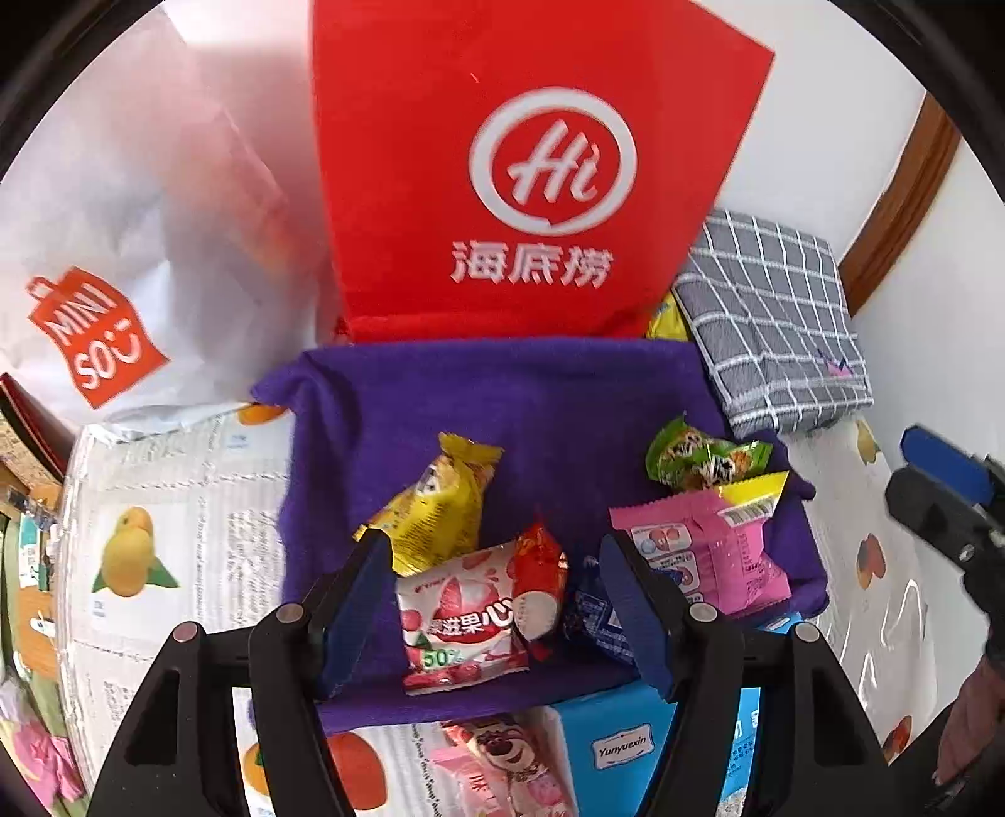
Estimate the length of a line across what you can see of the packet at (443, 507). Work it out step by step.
Actual span ≈ 3.8 cm
Edge pixels: (416, 483), (477, 536)
Span in pixels = √((477 − 416)² + (536 − 483)²) = 81 px
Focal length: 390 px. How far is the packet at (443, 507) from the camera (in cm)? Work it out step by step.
Depth = focal length × actual span / span in pixels = 390 × 3.8 / 81 = 18.3 cm
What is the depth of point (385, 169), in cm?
14.2
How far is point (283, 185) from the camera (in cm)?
21.5
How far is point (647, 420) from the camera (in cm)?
26.8
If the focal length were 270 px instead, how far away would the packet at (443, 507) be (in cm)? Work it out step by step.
Depth = focal length × actual span / span in pixels = 270 × 3.8 / 81 = 12.7 cm
